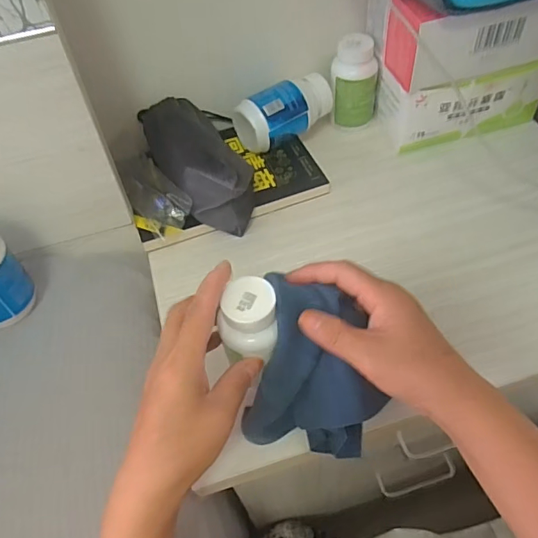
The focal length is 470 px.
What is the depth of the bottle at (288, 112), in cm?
53.1
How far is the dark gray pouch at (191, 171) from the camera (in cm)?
51.0
